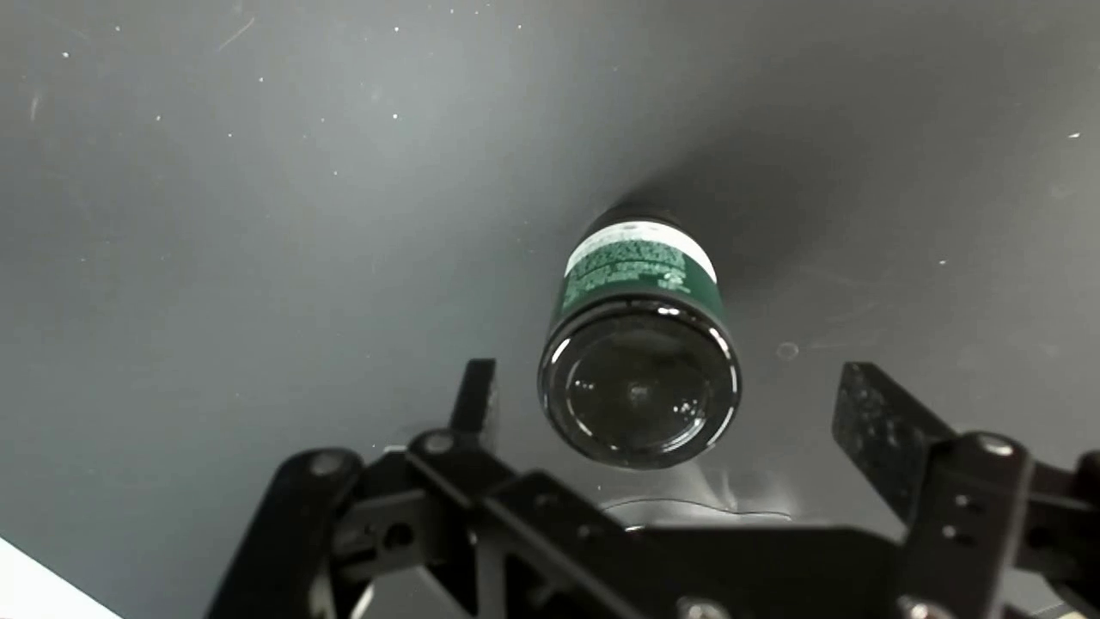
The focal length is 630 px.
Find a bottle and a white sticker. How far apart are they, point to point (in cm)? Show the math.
Bottle: at (639, 372), depth ≈ 18.6 cm
White sticker: at (632, 230), depth ≈ 22.9 cm
Difference across the image ≈ 4.7 cm
Depth difference = 22.9 - 18.6 = 4.3 cm
Total distance = sqrt(difference across the image^2 + depth difference^2) = sqrt(4.7^2 + 4.3^2) = 6.4 cm
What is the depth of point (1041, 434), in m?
0.32
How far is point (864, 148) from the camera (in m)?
0.27
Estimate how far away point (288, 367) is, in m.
0.36
